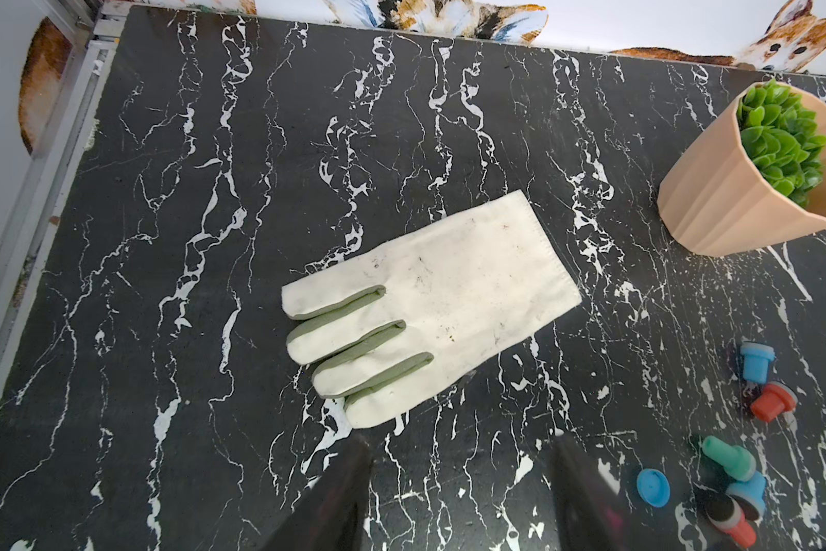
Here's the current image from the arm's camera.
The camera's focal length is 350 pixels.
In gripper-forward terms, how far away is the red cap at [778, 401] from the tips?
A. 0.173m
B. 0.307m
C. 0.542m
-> A
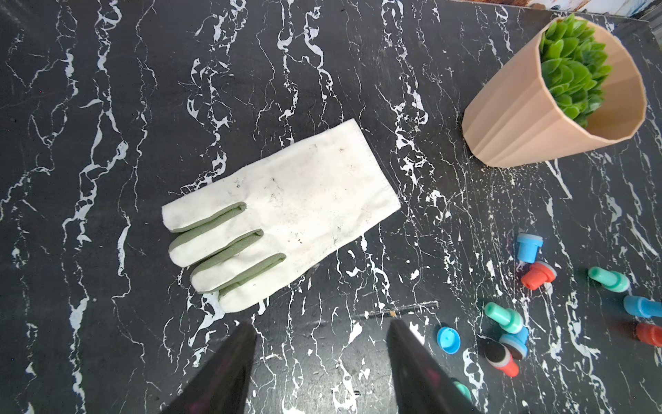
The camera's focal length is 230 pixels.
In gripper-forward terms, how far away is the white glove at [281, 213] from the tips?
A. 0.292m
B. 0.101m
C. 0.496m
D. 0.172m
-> D
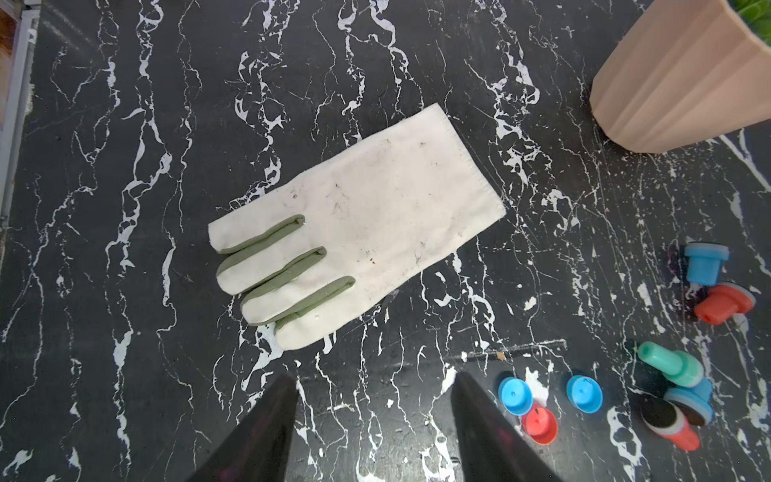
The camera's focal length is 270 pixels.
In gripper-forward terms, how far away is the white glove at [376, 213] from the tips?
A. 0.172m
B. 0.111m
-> A
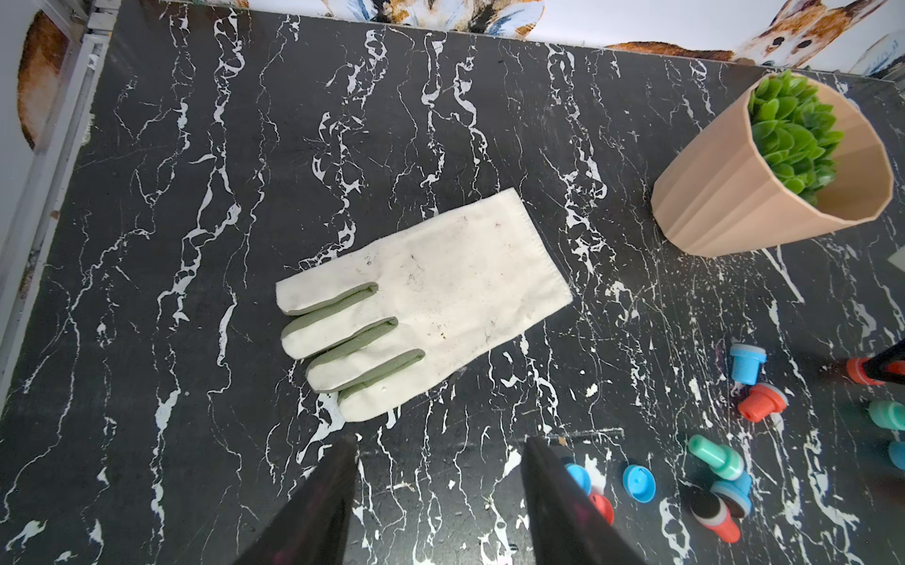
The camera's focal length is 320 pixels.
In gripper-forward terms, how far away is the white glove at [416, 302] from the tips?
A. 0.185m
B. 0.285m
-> A
